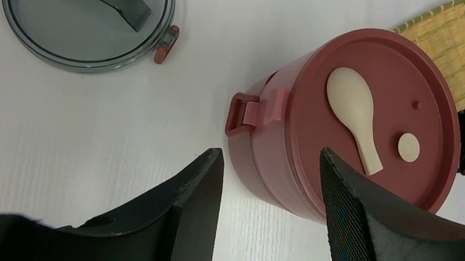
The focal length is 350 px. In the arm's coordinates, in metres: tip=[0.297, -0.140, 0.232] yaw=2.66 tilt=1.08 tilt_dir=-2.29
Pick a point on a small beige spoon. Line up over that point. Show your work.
Small beige spoon: at (350, 98)
Going straight down, the gripper lands at: (185, 162)
Gap right in the image ~ 0.079 m
Gap up in the image ~ 0.040 m
Image right, in the arm's axes = (cos(yaw), sin(yaw)) = (cos(2.66), sin(2.66)) = (-0.886, 0.463)
Image up, in the arm's axes = (-sin(yaw), cos(yaw)) = (-0.463, -0.886)
Move = gap right * image right + gap up * image up = 0.079 * (-0.886, 0.463) + 0.040 * (-0.463, -0.886) = (-0.089, 0.001) m
New position = tip + move = (0.297, -0.140) + (-0.089, 0.001) = (0.208, -0.139) m
Length of the move = sqrt((-0.089)**2 + 0.001**2) = 0.089 m
Lined up to begin with (within 0.02 m)? 0.089 >= 0.02, so no
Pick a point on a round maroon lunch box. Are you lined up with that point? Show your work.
Round maroon lunch box: at (281, 122)
Going straight down, the gripper lands at: (185, 162)
Gap right in the image ~ 0.033 m
Gap up in the image ~ 0.023 m
Image right, in the arm's axes = (cos(yaw), sin(yaw)) = (cos(2.66), sin(2.66)) = (-0.886, 0.463)
Image up, in the arm's axes = (-sin(yaw), cos(yaw)) = (-0.463, -0.886)
Move = gap right * image right + gap up * image up = 0.033 * (-0.886, 0.463) + 0.023 * (-0.463, -0.886) = (-0.040, -0.005) m
New position = tip + move = (0.297, -0.140) + (-0.040, -0.005) = (0.257, -0.145) m
Length of the move = sqrt((-0.040)**2 + (-0.005)**2) = 0.040 m
Lined up (within 0.02 m)? 0.040 >= 0.02, so no
